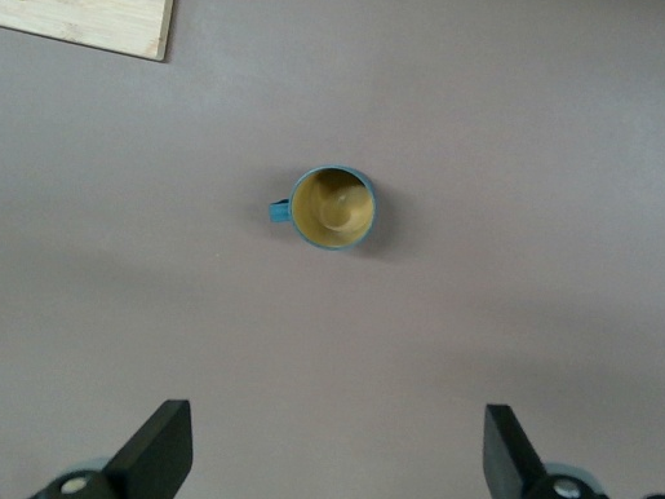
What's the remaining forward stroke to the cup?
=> 414 mm
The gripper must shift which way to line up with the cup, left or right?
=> left
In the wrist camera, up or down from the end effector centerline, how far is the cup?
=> up by 40 mm
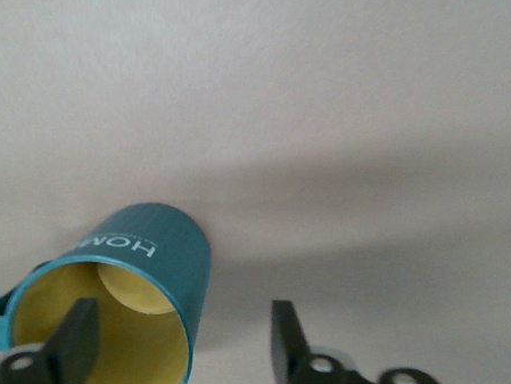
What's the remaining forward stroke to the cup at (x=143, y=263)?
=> 27 mm
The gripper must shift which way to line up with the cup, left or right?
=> left
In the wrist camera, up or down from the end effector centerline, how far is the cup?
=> up by 12 mm
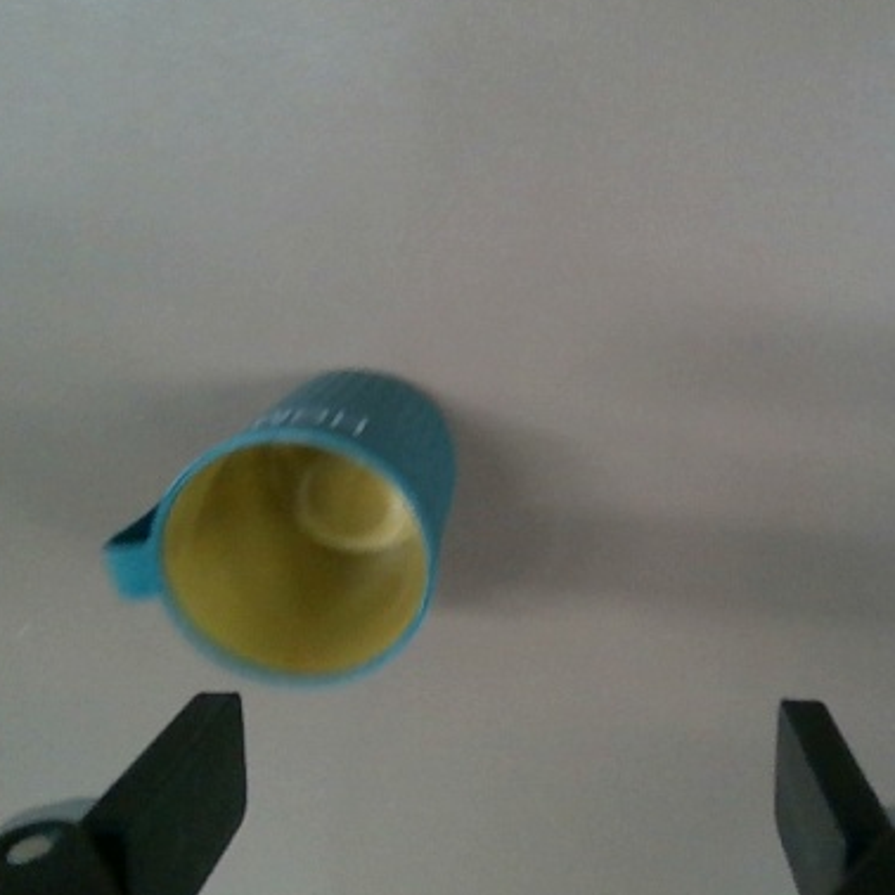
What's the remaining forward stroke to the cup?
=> 186 mm
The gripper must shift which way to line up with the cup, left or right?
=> left
